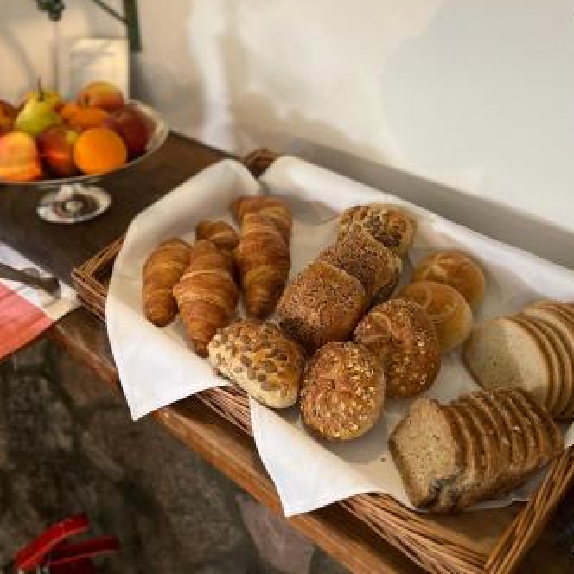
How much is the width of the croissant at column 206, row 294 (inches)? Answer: About 2.6 in across.
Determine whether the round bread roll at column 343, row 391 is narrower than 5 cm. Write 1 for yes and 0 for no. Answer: 0
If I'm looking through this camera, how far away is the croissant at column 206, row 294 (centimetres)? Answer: It's about 100.5 cm away.
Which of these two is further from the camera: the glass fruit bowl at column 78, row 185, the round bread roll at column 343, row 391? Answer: That would be the glass fruit bowl.
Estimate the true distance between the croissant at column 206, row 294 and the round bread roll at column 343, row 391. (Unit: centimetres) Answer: approx 18.8 cm
